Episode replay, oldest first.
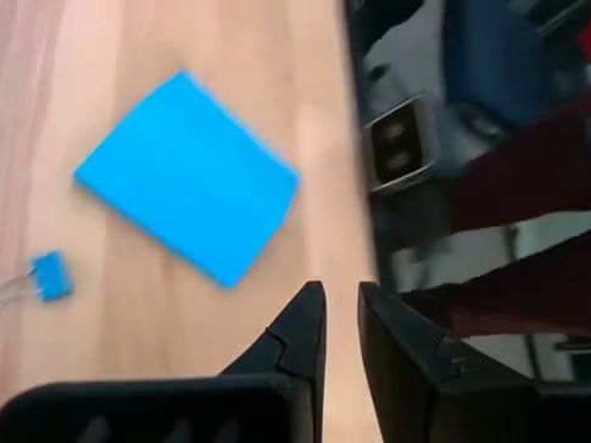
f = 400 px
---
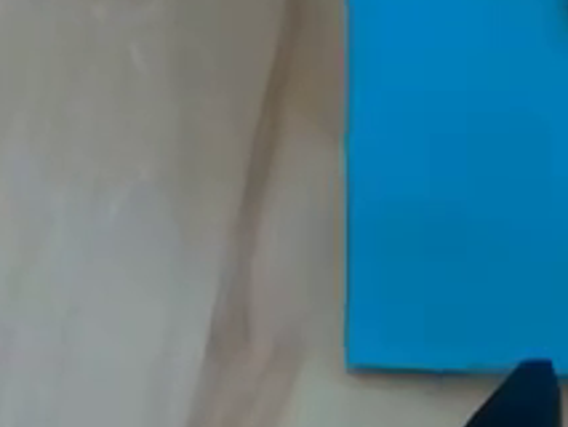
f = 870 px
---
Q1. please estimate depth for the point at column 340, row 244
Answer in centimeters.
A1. Roughly 13.3 cm

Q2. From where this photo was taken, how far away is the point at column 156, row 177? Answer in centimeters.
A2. Roughly 13.8 cm

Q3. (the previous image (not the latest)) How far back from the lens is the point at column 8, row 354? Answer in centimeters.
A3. Roughly 12.9 cm

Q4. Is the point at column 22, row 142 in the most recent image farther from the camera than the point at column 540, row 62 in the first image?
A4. No

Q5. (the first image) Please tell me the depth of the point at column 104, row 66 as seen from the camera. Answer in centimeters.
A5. Roughly 17.6 cm

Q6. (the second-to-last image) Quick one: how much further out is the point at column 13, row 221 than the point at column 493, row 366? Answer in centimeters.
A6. Roughly 8.0 cm

